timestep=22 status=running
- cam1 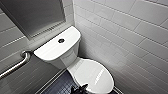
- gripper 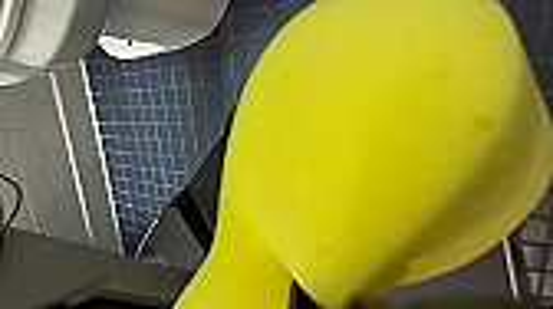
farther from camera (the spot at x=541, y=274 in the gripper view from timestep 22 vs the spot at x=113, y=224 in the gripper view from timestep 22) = The spot at x=113, y=224 in the gripper view from timestep 22
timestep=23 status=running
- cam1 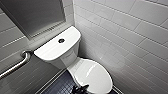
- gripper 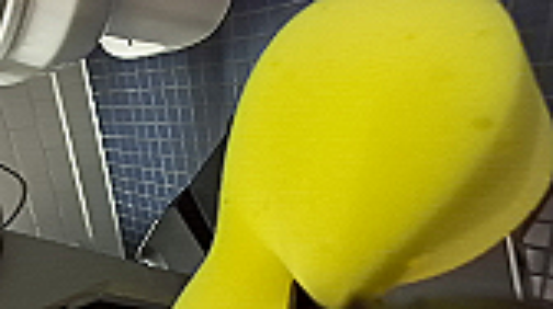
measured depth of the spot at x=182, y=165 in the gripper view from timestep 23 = 91.4 cm
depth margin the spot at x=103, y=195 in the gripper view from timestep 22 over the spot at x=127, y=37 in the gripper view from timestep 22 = 50.2 cm
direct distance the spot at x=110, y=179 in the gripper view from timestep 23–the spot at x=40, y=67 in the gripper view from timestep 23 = 78.6 cm
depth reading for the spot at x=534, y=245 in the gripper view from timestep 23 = 50.9 cm
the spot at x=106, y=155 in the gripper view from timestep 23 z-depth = 112.3 cm
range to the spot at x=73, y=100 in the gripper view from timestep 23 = 102.0 cm
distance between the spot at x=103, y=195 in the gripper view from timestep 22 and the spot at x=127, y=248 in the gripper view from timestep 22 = 25.4 cm
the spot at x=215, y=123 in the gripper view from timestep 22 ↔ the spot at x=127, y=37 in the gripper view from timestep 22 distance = 29.1 cm
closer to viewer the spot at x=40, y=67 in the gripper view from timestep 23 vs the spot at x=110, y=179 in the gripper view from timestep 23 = The spot at x=40, y=67 in the gripper view from timestep 23
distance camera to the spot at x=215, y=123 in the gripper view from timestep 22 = 80.2 cm
